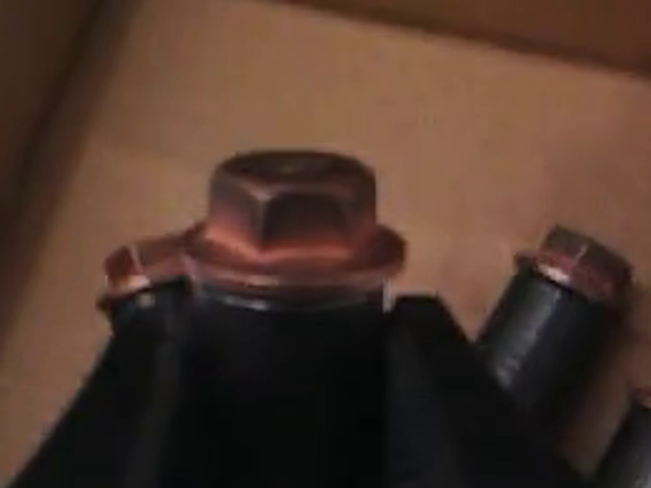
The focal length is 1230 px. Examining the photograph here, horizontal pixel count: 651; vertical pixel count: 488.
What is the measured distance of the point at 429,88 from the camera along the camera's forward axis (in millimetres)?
252

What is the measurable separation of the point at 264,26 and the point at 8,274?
0.074 m

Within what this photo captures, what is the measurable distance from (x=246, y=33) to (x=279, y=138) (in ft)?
0.086

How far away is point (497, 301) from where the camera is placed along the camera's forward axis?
0.774ft

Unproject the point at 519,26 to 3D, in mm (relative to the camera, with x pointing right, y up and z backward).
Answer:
(39, 43, -244)

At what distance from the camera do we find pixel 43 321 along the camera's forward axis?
24.7 centimetres

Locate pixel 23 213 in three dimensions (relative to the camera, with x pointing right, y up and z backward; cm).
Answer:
(-6.3, 0.6, -25.8)

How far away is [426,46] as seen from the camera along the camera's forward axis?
25.6 cm

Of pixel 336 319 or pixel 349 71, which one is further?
pixel 349 71

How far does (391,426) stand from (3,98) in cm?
16.4

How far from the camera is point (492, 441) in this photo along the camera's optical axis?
9.3cm

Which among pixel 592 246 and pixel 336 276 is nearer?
pixel 336 276

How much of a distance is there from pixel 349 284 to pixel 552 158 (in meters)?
0.147

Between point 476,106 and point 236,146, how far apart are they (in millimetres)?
50

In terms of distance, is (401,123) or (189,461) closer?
(189,461)

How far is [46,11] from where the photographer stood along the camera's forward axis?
253mm

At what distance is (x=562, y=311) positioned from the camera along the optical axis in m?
0.225

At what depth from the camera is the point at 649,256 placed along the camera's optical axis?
9.30 inches

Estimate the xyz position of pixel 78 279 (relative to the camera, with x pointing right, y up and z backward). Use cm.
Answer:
(-5.0, -0.7, -25.2)

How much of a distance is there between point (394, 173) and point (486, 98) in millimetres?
24

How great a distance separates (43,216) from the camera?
0.834 feet
